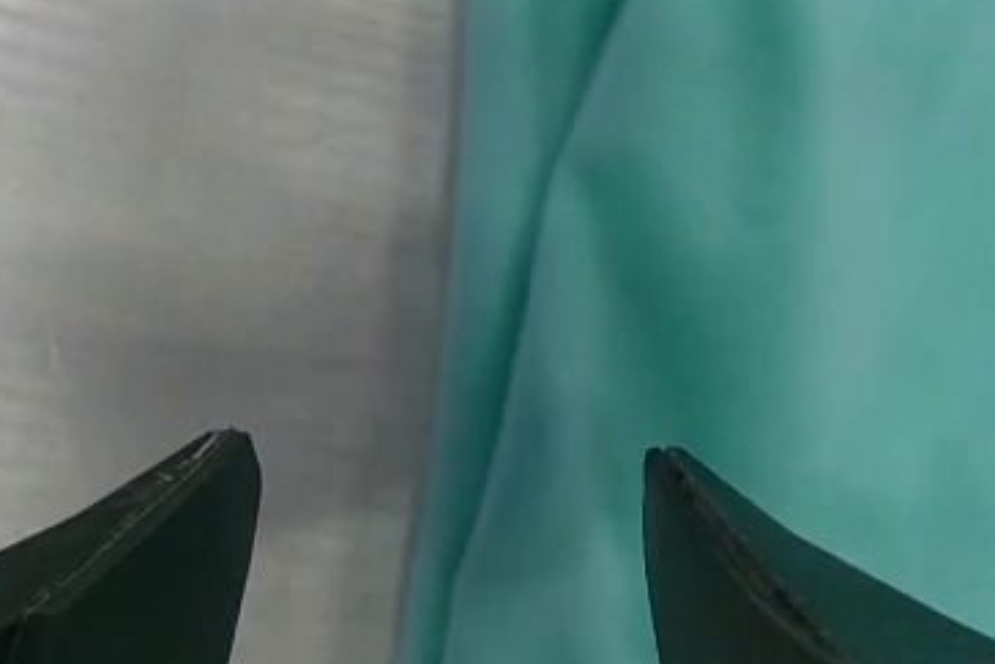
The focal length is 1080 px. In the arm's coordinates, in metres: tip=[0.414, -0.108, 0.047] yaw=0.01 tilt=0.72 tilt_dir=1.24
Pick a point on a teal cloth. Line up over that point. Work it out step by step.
Teal cloth: pixel (908, 181)
Going straight down, the gripper lands at: (401, 408)
Offset right in the picture ≈ 0.083 m
Offset up in the picture ≈ 0.037 m
Picture right, in the arm's axes = (cos(yaw), sin(yaw)) = (cos(0.01), sin(0.01)) = (1.000, 0.010)
Picture up, in the arm's axes = (-sin(yaw), cos(yaw)) = (-0.010, 1.000)
Move = offset right × picture right + offset up × picture up = 0.083 × (1.000, 0.010) + 0.037 × (-0.010, 1.000) = (0.083, 0.038) m
New position = tip + move = (0.414, -0.108) + (0.083, 0.038) = (0.497, -0.070) m
Length of the move = √(0.083² + 0.038²) = 0.091 m
Lined up before moving (within 0.02 m)? 0.091 ≥ 0.02, so no
